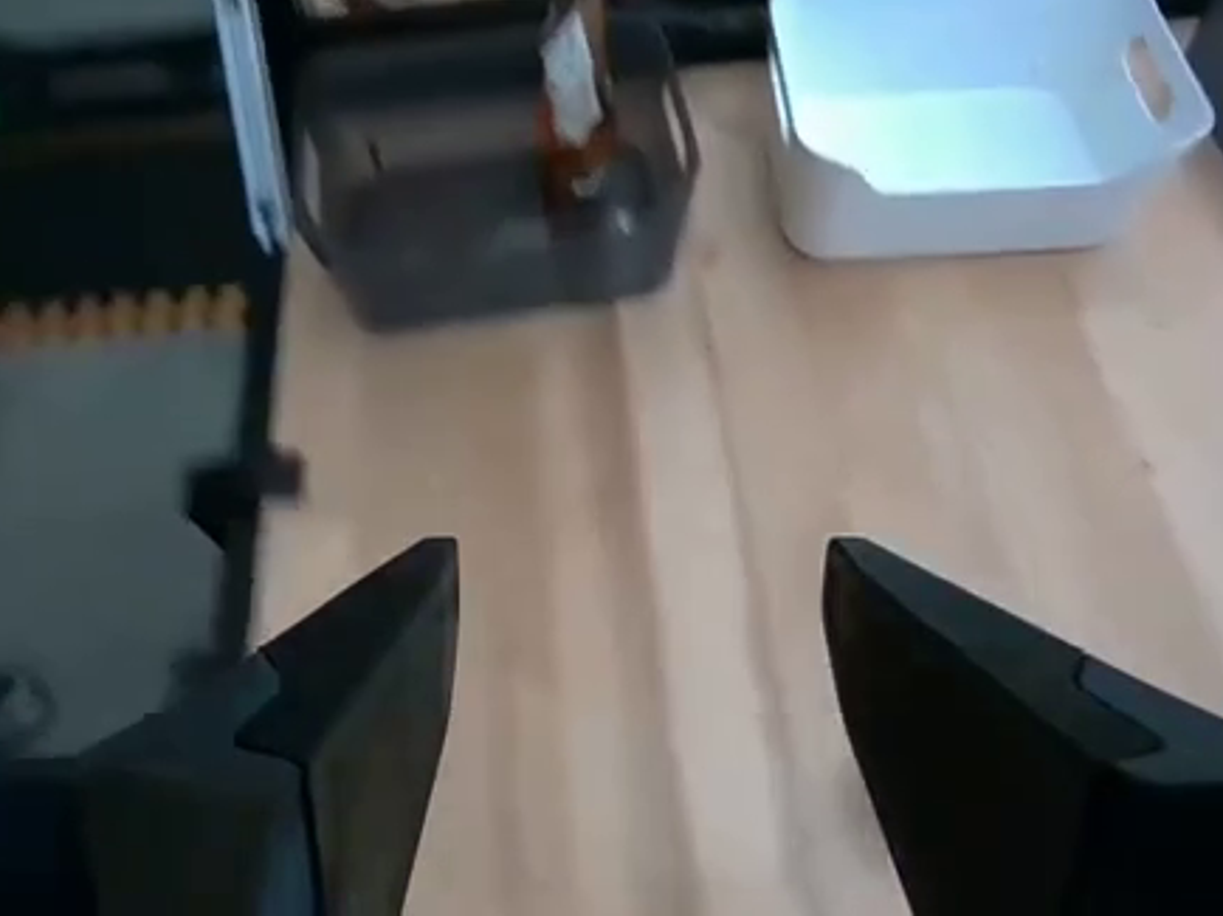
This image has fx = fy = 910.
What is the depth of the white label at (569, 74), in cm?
43.3
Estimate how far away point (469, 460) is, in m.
0.454
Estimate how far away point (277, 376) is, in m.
0.487
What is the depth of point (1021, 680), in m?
0.069
